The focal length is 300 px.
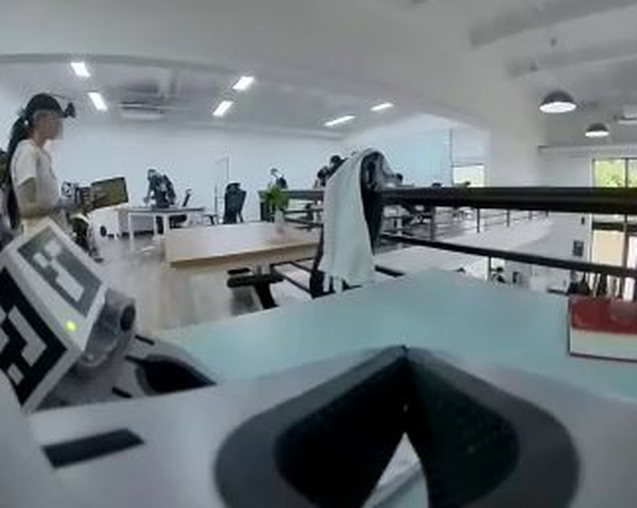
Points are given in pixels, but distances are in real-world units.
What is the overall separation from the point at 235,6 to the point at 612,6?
4526 millimetres

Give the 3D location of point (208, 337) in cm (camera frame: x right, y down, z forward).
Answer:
(-21.9, 16.4, 60.6)

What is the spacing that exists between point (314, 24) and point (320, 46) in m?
0.272

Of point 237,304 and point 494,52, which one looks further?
point 494,52

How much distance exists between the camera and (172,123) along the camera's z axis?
5.426m

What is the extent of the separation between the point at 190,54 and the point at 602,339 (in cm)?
348.4

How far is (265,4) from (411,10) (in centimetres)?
188.5

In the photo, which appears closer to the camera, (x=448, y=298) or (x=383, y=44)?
(x=448, y=298)

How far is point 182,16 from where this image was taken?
2435 millimetres

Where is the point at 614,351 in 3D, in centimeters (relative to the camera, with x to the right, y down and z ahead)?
(42.0, 17.2, 30.0)

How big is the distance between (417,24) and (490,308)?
173.65 inches

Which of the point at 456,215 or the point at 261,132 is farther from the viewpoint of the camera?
the point at 261,132

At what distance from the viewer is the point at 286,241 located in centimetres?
157.0

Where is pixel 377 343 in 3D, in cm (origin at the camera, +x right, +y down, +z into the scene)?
(9.8, 16.1, 52.2)

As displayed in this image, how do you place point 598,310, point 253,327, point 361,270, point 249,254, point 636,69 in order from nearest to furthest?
point 598,310, point 253,327, point 361,270, point 249,254, point 636,69

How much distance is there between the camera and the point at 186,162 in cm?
562.7

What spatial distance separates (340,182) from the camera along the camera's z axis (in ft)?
3.601

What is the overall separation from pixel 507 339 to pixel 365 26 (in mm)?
3971

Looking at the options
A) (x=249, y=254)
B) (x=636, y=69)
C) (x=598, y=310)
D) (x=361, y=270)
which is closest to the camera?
(x=598, y=310)

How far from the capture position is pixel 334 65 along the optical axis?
3.091 m

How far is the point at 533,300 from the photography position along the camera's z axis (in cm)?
57.6

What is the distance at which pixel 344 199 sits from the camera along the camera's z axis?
1043mm

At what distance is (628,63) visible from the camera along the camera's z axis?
240.4 centimetres
